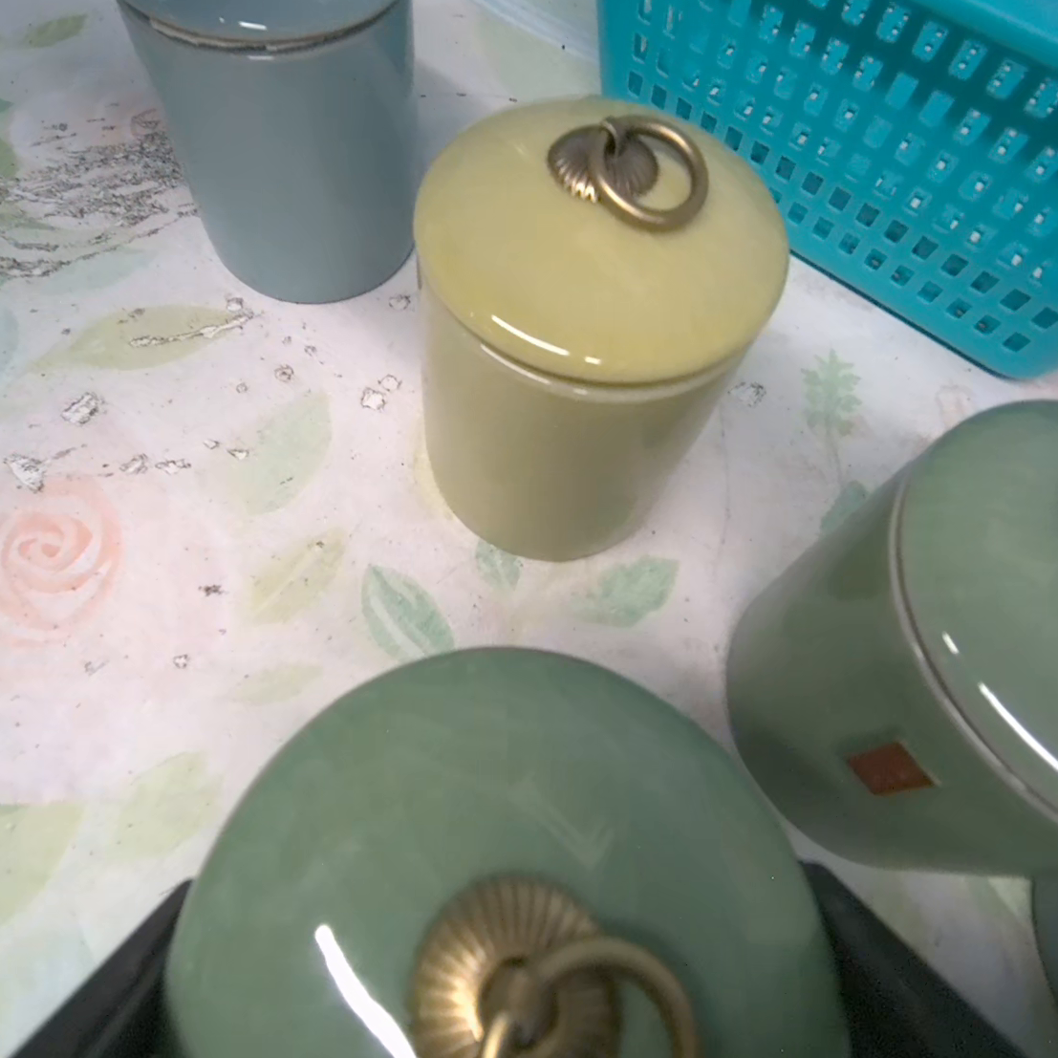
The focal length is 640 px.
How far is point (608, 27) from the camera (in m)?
0.23
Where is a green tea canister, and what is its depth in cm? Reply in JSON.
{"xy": [452, 809], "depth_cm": 6.8}
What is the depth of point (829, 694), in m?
0.13
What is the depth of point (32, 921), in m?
0.15
